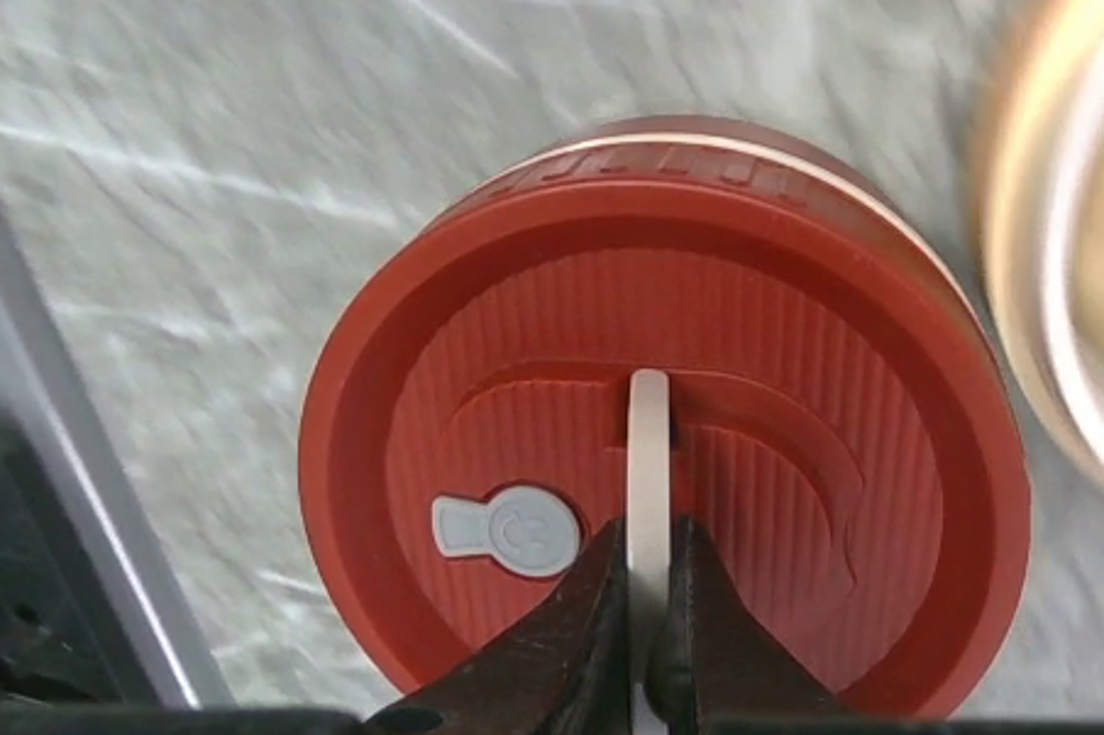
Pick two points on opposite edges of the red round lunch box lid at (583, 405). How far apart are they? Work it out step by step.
Actual span ≈ 10.3 cm
Edges: (308, 391), (1015, 427)
Span in the image = √((1015 − 308)² + (427 − 391)²) = 708 px
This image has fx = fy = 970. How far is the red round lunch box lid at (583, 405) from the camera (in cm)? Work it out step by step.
Depth = focal length × actual span / span in the image = 970 × 10.3 / 708 = 14.1 cm
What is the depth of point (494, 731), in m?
0.071
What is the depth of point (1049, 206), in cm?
13.6
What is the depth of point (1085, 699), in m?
0.238
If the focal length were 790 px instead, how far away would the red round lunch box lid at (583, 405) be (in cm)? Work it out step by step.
Depth = focal length × actual span / span in the image = 790 × 10.3 / 708 = 11.5 cm
